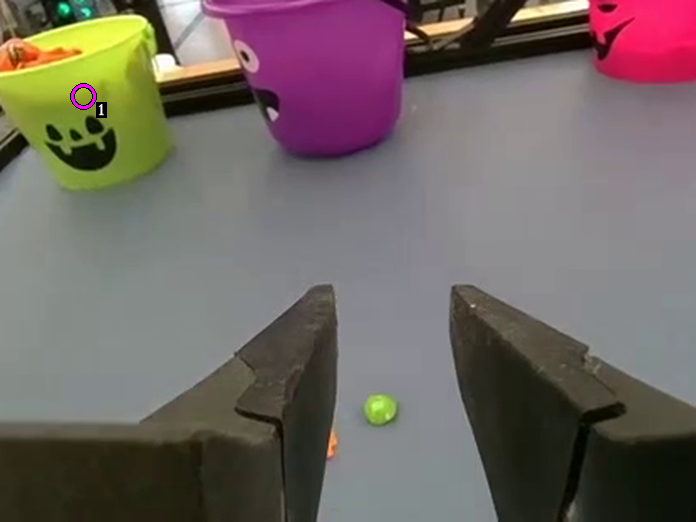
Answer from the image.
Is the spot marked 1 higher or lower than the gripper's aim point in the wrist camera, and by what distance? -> up: 5 mm
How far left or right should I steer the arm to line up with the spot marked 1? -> left: 219 mm
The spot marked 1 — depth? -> 430 mm
